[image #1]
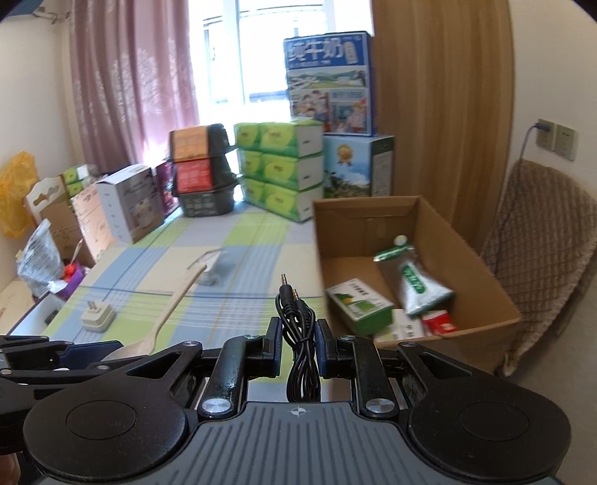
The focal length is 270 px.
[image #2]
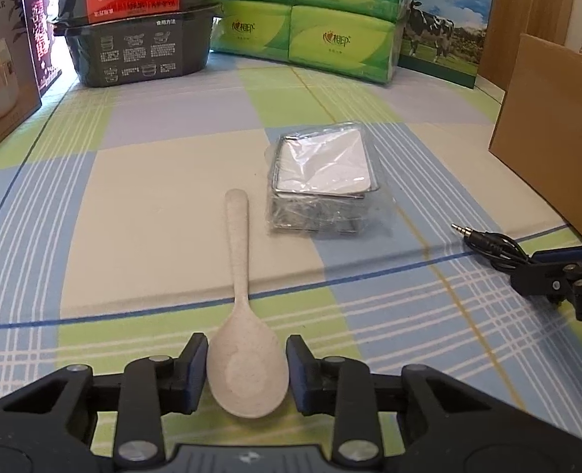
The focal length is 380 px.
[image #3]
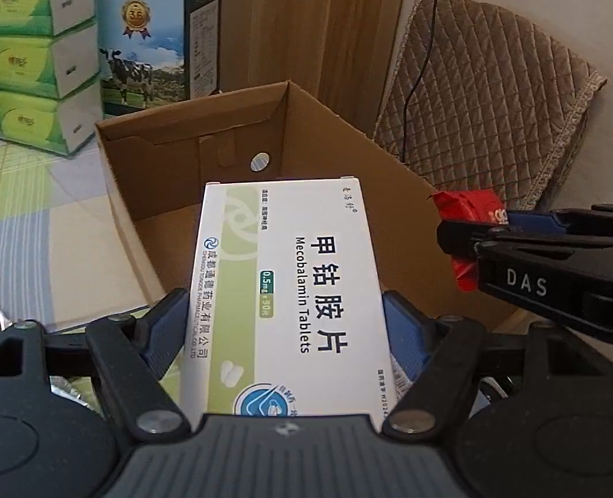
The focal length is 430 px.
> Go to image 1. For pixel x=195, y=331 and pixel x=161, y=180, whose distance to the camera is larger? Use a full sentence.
Of pixel x=195, y=331 and pixel x=161, y=180, the one sitting further away is pixel x=161, y=180.
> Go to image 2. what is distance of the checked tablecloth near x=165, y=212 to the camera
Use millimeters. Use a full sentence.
The z-distance from the camera to the checked tablecloth near x=165, y=212 is 229 mm.
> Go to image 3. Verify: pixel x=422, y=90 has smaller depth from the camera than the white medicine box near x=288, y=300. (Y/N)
N
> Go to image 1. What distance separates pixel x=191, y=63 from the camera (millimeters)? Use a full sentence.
From where the picture was taken, pixel x=191, y=63 is about 1223 mm away.
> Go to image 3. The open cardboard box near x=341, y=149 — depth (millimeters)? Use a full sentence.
Looking through the camera, the open cardboard box near x=341, y=149 is about 403 mm away.
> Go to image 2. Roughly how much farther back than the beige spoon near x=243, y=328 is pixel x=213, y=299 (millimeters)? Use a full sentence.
Pixel x=213, y=299 is more remote from the camera than the beige spoon near x=243, y=328 by 31 mm.
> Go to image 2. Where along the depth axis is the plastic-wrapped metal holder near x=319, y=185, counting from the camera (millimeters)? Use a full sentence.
The camera sees the plastic-wrapped metal holder near x=319, y=185 at a depth of 211 mm.
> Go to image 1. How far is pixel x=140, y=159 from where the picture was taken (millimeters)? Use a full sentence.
From the lens, pixel x=140, y=159 is about 1508 mm away.
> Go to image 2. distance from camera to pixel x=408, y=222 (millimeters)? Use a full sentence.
The estimated depth of pixel x=408, y=222 from the camera is 244 mm.
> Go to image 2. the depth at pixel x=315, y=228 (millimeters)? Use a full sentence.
From the look of it, pixel x=315, y=228 is 223 mm from the camera.
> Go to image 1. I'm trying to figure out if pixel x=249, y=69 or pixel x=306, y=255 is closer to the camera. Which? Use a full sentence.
The nearer to the camera, of pixel x=249, y=69 and pixel x=306, y=255, is pixel x=306, y=255.
